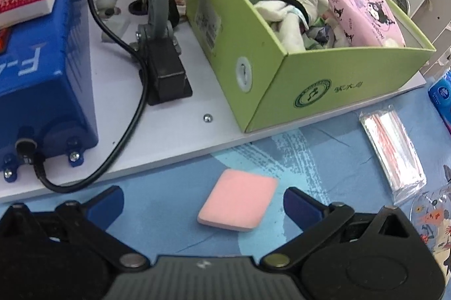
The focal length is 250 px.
How wide is the pink sponge, so I know how far to open the claw?
Answer:
4.3 cm
Measure the pink tissue pack near (363,15) to the blue mat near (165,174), straight line.
Answer:
24.0 cm
Compare the depth of the green box and the pink tissue pack. Which is farther?
Answer:
The pink tissue pack
